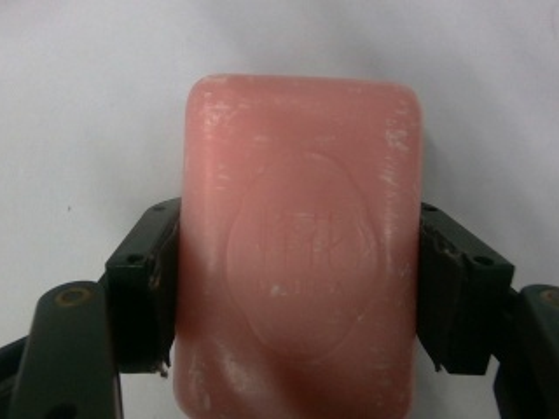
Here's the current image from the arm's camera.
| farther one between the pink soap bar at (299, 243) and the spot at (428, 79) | the spot at (428, 79) |
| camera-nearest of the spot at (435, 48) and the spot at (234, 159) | the spot at (234, 159) |
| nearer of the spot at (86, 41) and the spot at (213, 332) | the spot at (213, 332) |
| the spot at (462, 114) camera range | 11.3 centimeters |
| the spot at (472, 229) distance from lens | 11.3 centimeters |
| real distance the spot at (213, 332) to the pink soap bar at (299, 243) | 2.3 centimeters |
